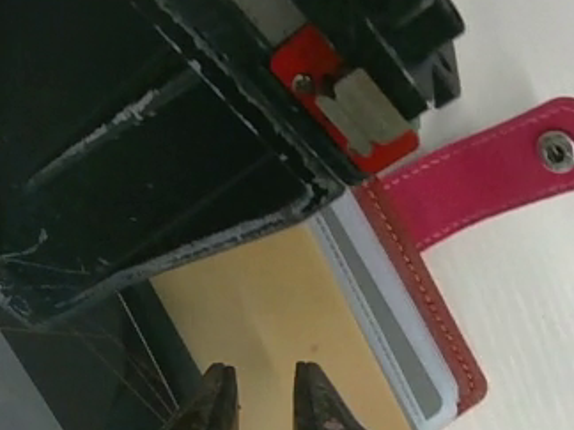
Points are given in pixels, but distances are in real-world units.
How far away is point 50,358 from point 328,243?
64 mm

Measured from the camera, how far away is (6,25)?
4.05 inches

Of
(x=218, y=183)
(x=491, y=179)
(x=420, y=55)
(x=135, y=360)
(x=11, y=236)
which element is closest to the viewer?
(x=420, y=55)

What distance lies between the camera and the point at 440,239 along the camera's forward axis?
7.70 inches

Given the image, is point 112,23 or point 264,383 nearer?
point 112,23

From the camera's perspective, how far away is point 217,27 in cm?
8.6

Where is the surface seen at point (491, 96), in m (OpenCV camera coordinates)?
(0.053, -0.030, 0.204)

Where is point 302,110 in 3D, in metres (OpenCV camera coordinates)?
(0.002, -0.012, 0.090)

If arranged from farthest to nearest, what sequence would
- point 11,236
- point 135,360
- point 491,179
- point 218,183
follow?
1. point 491,179
2. point 135,360
3. point 11,236
4. point 218,183

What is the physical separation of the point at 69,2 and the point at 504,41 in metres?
0.138

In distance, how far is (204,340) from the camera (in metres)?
0.160

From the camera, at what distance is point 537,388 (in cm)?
20.2

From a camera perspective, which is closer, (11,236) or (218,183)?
(218,183)

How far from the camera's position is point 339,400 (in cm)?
11.8

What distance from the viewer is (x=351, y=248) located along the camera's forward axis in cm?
17.1

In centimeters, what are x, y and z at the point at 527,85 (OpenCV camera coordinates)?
(6.3, -3.4, 20.7)

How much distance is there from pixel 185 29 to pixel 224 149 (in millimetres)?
20

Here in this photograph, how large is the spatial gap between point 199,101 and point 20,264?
0.052m

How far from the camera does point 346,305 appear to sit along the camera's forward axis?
16.5 centimetres

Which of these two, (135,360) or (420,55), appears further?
(135,360)

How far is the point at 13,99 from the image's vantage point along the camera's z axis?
4.33 inches

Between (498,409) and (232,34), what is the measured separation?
0.482 ft
